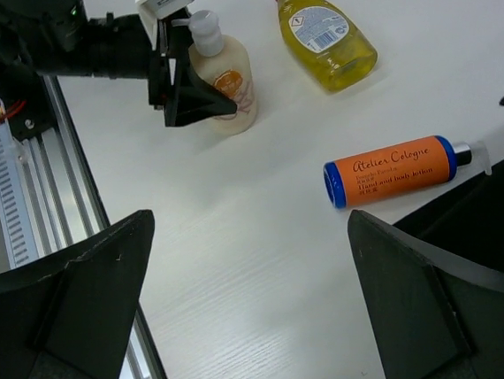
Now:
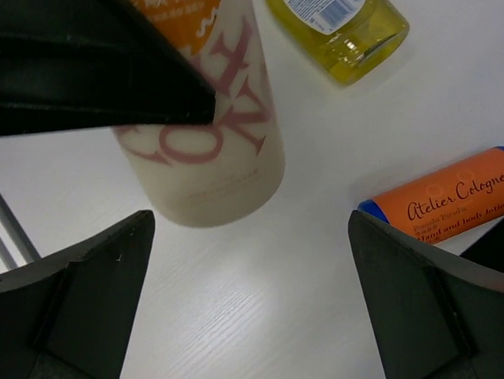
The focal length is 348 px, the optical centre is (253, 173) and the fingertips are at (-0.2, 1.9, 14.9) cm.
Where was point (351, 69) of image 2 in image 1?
[331, 76]
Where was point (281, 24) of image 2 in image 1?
[290, 48]
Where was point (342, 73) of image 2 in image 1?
[326, 80]
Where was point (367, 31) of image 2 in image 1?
[344, 52]
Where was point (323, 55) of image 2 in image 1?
[314, 67]
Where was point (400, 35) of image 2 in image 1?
[369, 58]
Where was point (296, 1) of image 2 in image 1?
[300, 32]
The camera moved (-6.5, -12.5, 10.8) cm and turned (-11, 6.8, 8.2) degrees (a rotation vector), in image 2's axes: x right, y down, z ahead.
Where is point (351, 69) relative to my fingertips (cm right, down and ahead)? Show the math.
Same point in image 1: (331, 76)
Lens distortion: small
Corrected for the turn = (331, 76) rotated by (11, -6.8, -8.2) degrees = (273, -7)
Shift in x = 273 - 351 = -78 px
Pixels from centre = 273 - 253 = 20 px
Depth = (focal length · move right - pixels from centre · move ahead) / shift = (348 · (-6.5) - 20 · 10.8) / (-78) = (-2262 - 216) / (-78) = -2478 / (-78) = 31.8 cm
Right of the camera = (x - centre x) · depth / focal length = (351 - 253) · 31.8 / 348 = 9.0 cm
Down from the camera = (y - centre y) · depth / focal length = (69 - 173) · 31.8 / 348 = -9.5 cm
From the fingertips = (right, down, depth) - fingertips = (9.0, -9.5, 31.8) - (-0.2, 1.9, 14.9) = (9.2, -11.4, 16.9) cm
Would the fingertips close on that exact spot? no
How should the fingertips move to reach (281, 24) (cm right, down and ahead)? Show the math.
Same point in image 1: (290, 48)
Lens distortion: small
Corrected for the turn = (290, 48) rotated by (11, -6.8, -8.2) degrees = (225, -35)
Shift in y = -35 - 24 = -59 px
Pixels from centre = -35 - 173 = -208 px
Depth = (focal length · move down - pixels from centre · move ahead) / shift = (348 · (-12.5) - (-208) · 10.8) / (-59) = (-4350 - (-2246.4)) / (-59) = -2103.6 / (-59) = 35.7 cm
Right of the camera ≈ 2.9 cm
Down from the camera ≈ -15.4 cm
From the fingertips = (right, down, depth) - fingertips = (2.9, -15.4, 35.7) - (-0.2, 1.9, 14.9) = (3.1, -17.3, 20.8) cm
Would the fingertips close on that exact spot? no
